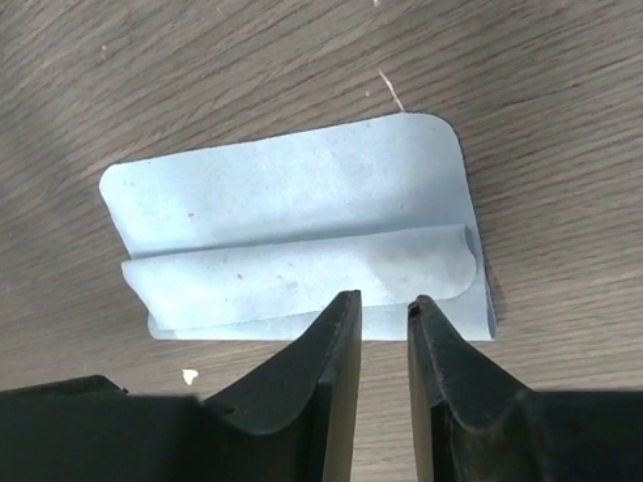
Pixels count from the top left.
When you look at this photo, can you tell me which of the two, the point at (420, 86) or the point at (92, 131), is positioned farther away from the camera that took it? The farther one is the point at (92, 131).
Depth estimate for the point at (380, 174), please. Give it in mm. No need to be exact. It's about 159 millimeters away.
How far does the point at (520, 86) sit from the point at (420, 86), in mm? No need to be exact. Around 26 millimeters.
How far is the point at (520, 86) from me, looking through this camera, in mm? No need to be exact. Roughly 131 millimeters.
Check the photo: how much farther is the point at (76, 306) than the point at (478, 96), in mm? No need to be exact. Approximately 119 millimeters.
